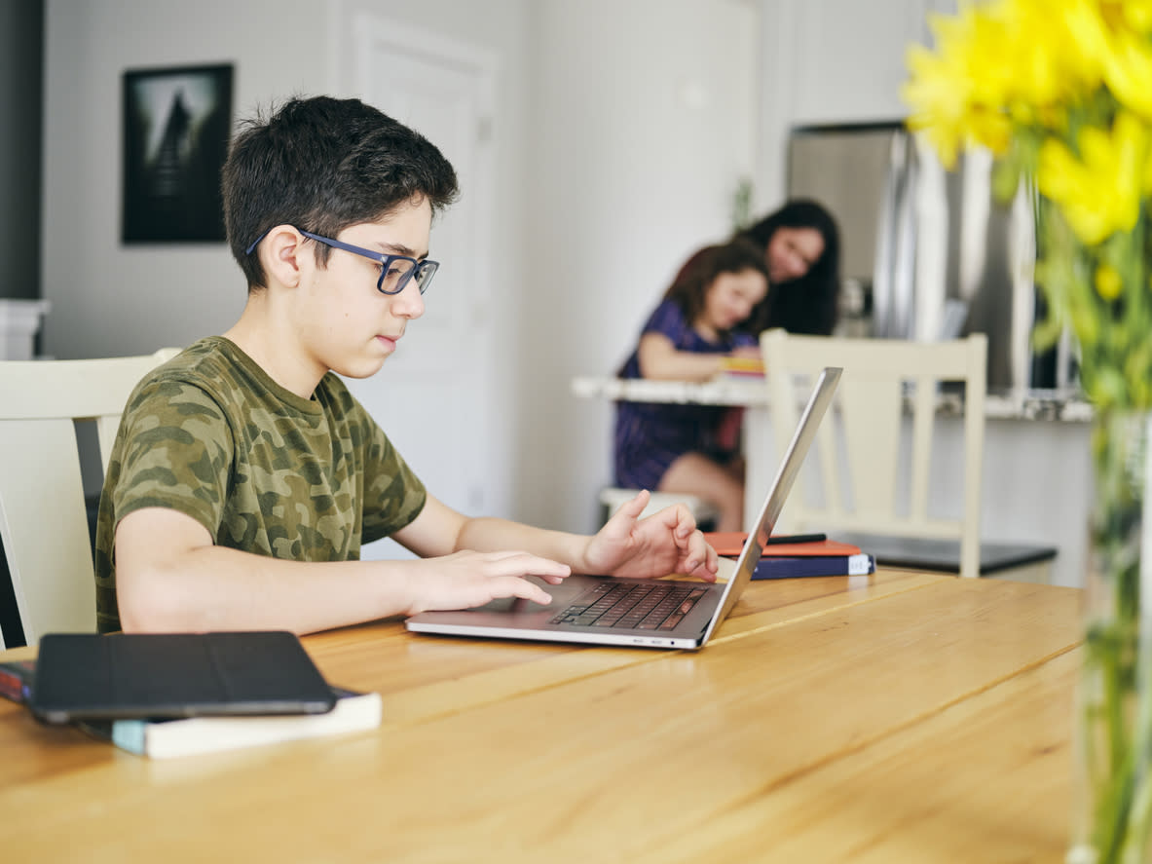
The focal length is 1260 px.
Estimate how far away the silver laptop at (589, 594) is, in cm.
107.6
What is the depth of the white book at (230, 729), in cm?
72.4
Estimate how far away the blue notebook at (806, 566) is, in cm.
144.3
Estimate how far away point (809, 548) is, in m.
1.474
